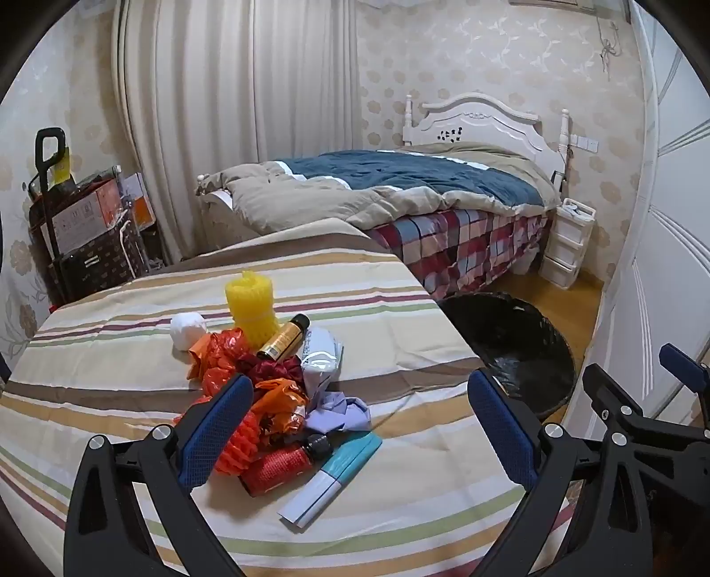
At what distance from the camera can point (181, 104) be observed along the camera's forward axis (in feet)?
3.948

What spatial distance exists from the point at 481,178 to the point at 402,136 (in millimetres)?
1687

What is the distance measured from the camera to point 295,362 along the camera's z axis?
236 millimetres

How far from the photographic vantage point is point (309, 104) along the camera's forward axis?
1.833 m

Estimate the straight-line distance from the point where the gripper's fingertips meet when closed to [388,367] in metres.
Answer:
0.127

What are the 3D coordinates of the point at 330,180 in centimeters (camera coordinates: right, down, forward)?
(-7.5, -34.0, 73.7)

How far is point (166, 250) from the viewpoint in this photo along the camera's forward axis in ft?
5.182

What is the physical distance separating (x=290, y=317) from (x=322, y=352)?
0.094 meters

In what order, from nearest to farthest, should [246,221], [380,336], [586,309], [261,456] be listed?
[261,456] → [380,336] → [246,221] → [586,309]

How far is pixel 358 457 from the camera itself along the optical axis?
173mm

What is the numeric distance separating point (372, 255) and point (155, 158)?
1834mm

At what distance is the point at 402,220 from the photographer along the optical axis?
63.8 centimetres

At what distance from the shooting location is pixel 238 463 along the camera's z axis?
0.441 feet

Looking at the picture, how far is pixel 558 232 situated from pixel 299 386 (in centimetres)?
189.9

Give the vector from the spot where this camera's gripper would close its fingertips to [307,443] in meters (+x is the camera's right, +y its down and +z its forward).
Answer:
(-0.034, 0.066, 0.039)

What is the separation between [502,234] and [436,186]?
499 mm

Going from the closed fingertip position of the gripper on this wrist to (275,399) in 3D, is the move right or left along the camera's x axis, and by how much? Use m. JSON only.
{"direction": "left", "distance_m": 0.053}

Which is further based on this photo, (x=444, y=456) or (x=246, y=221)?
(x=246, y=221)

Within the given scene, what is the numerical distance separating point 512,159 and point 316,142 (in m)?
1.590

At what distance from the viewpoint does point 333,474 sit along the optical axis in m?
0.159

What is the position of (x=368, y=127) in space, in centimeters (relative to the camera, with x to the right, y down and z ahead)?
(11.7, -170.7, 233.4)

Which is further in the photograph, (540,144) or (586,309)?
(540,144)

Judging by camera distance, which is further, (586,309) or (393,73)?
(393,73)

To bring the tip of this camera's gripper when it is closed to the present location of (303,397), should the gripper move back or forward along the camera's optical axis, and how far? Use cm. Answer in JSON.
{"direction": "forward", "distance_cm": 5.5}

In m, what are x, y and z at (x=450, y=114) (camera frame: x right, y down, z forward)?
(0.828, -1.622, 1.905)

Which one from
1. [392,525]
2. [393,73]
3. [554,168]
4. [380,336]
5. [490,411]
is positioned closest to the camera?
[490,411]

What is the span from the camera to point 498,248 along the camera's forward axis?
3.427ft
